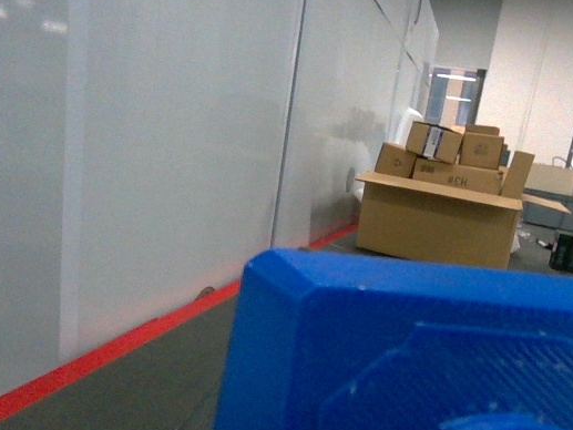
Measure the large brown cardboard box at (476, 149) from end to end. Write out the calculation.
Physical size ≈ 11.7 cm
Edge pixels: (461, 148), (500, 153)
Size in pixels = sqrt((500 - 461)^2 + (153 - 148)^2) = 39 px
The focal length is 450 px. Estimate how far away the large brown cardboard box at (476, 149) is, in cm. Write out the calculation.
Distance = focal length * physical size / size in pixels = 450 * 11.7 / 39 = 135.0 cm
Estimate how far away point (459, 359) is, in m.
0.065
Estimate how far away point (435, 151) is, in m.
1.351
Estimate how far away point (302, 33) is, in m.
1.095
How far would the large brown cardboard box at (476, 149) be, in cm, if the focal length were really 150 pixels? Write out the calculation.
Distance = focal length * physical size / size in pixels = 150 * 11.7 / 39 = 45.0 cm
